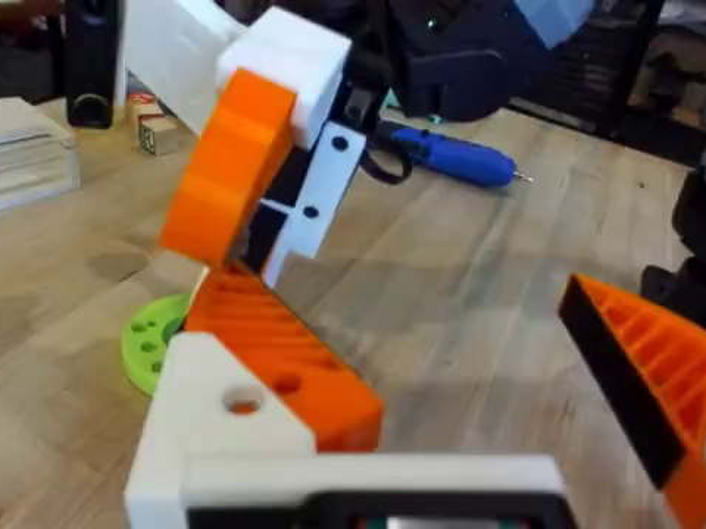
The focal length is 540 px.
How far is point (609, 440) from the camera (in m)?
0.37
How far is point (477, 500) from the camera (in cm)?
7.7
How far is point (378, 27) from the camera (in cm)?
28.2
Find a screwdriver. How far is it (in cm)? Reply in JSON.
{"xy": [471, 162], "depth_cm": 63.7}
